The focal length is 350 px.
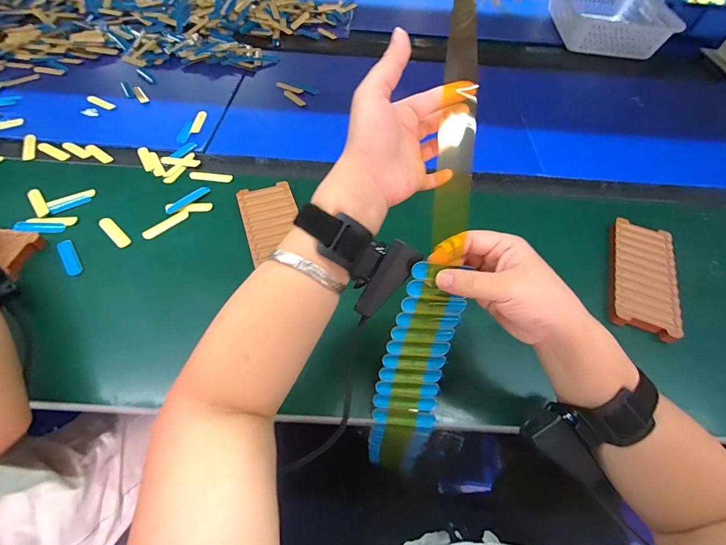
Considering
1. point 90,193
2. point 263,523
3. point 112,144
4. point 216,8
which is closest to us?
point 263,523

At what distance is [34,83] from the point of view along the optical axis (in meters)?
0.650

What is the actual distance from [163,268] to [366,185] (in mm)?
322

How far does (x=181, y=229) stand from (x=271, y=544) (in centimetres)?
39.5

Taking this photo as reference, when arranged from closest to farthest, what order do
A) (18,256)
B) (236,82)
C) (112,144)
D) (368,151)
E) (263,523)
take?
1. (263,523)
2. (368,151)
3. (18,256)
4. (112,144)
5. (236,82)

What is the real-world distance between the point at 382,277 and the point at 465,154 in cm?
12.5

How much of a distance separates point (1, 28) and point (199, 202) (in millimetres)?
653

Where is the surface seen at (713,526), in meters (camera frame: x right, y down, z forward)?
(0.264, 0.191, 0.261)

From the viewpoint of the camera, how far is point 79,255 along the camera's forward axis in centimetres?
43.6

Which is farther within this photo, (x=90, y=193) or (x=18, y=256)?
(x=90, y=193)

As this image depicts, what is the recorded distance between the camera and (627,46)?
79.7 cm

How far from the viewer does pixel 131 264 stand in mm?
442

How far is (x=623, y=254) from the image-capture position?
1.494 feet

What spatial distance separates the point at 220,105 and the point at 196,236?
30.8 cm

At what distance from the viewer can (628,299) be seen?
0.418 m

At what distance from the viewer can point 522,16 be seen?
3.110ft

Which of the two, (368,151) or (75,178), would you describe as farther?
(75,178)

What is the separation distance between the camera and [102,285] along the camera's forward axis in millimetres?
421

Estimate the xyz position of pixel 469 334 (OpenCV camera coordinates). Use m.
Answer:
(0.135, 0.078, 0.437)

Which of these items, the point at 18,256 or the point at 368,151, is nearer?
the point at 368,151

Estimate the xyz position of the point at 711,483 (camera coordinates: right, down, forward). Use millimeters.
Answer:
(267, 161, 264)

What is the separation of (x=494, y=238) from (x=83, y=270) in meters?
0.464

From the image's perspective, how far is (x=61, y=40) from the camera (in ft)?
2.314
